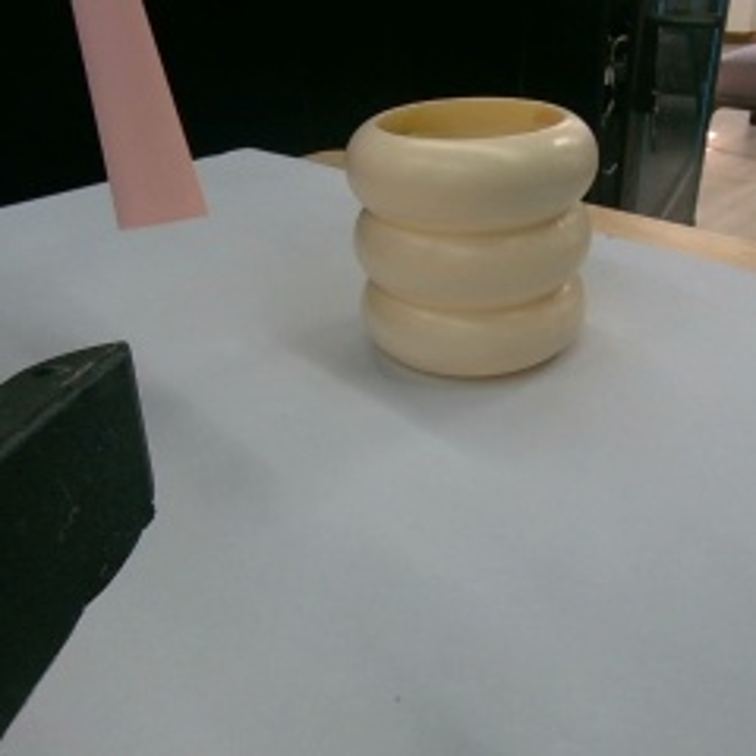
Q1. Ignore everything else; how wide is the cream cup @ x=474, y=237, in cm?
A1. 9.7 centimetres

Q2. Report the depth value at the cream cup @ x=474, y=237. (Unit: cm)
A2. 26.1 centimetres

